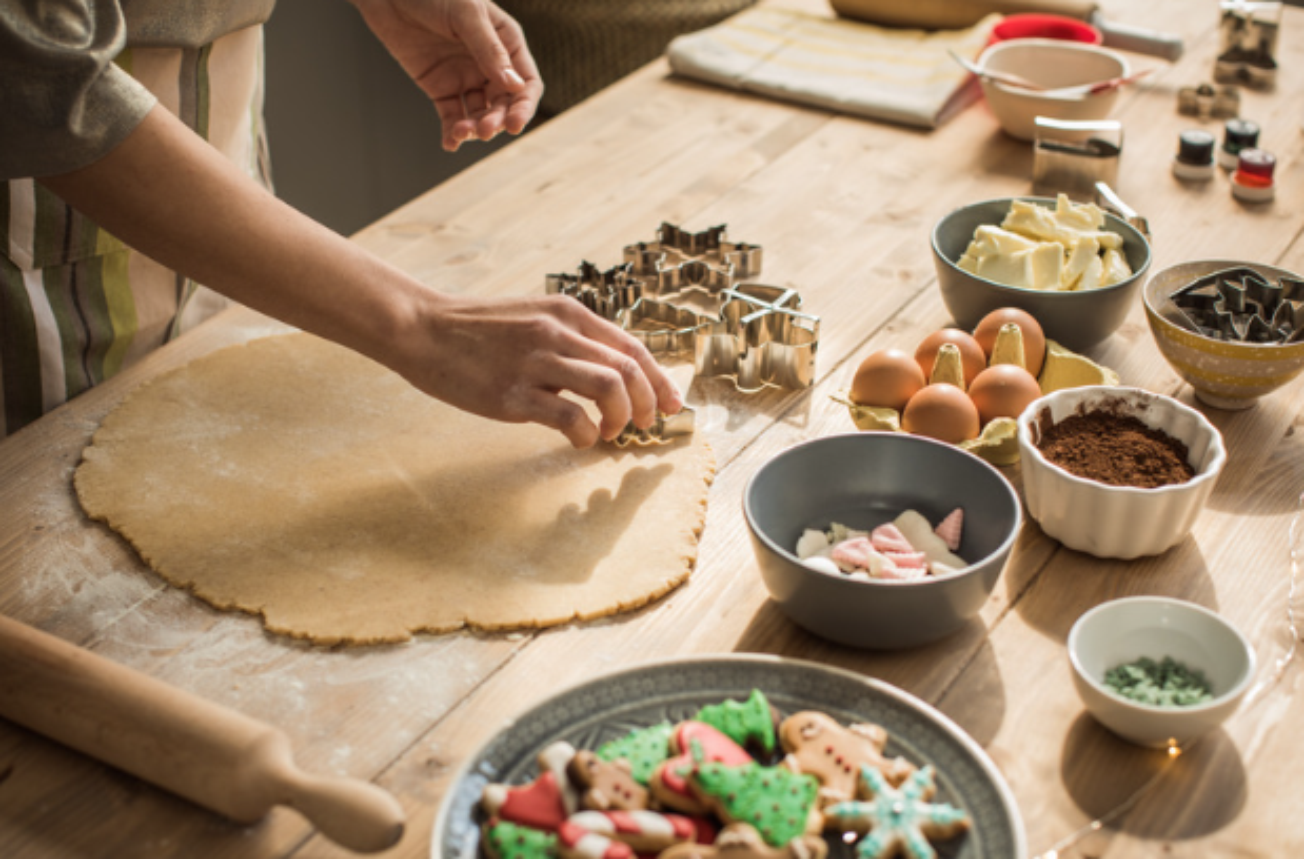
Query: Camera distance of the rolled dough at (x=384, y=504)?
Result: 105.7 cm.
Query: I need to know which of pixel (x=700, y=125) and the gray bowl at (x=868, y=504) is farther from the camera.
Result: Pixel (x=700, y=125).
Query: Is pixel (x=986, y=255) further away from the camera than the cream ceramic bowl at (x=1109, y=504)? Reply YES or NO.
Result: YES.
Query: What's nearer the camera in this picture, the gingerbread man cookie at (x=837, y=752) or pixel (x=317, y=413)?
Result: The gingerbread man cookie at (x=837, y=752).
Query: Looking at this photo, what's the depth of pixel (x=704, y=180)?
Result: 142.5 cm.
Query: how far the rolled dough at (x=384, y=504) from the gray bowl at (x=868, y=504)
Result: 27.3 cm.
